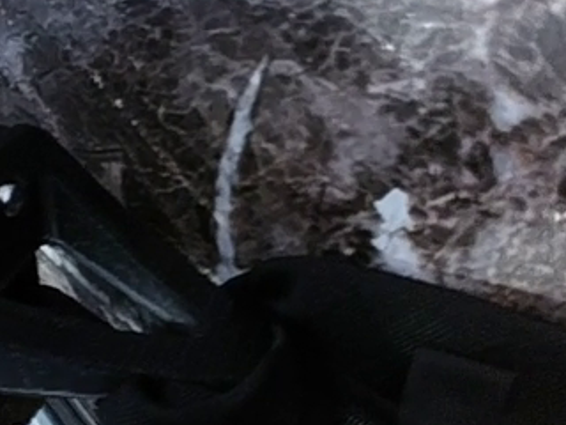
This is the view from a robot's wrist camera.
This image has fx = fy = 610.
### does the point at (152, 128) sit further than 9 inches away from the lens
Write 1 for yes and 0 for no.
0

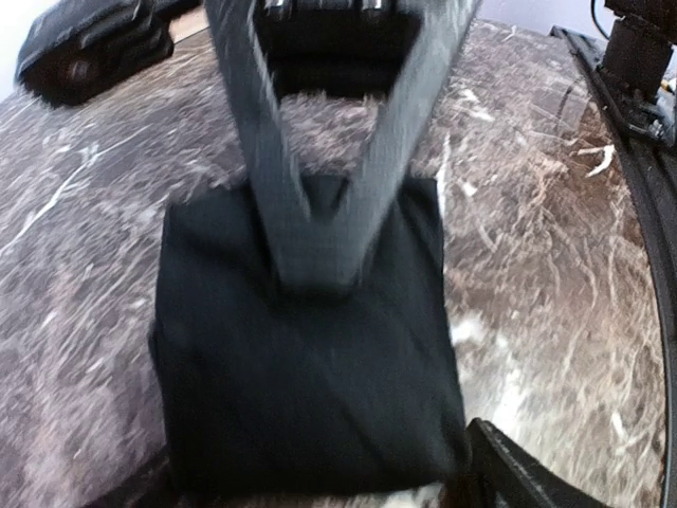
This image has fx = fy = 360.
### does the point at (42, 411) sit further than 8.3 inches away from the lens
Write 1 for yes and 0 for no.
0

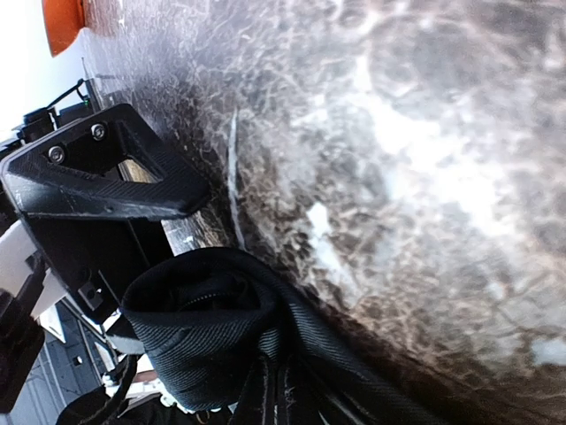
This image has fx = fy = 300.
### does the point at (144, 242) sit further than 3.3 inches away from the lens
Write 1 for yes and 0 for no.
1

